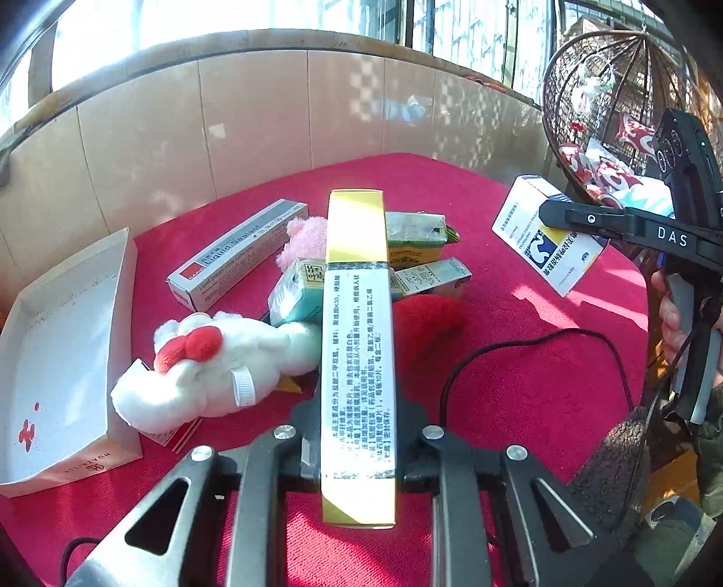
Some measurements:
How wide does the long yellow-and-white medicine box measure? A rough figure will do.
2 centimeters.
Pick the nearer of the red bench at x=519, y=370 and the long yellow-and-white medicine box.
The long yellow-and-white medicine box.
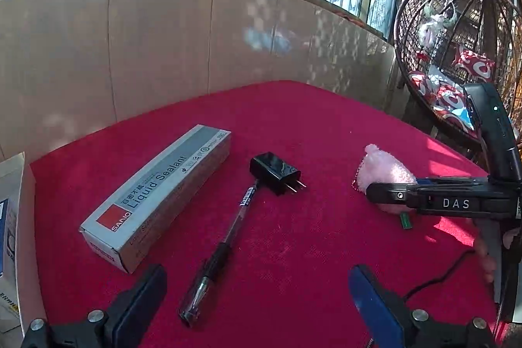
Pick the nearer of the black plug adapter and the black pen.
The black pen.
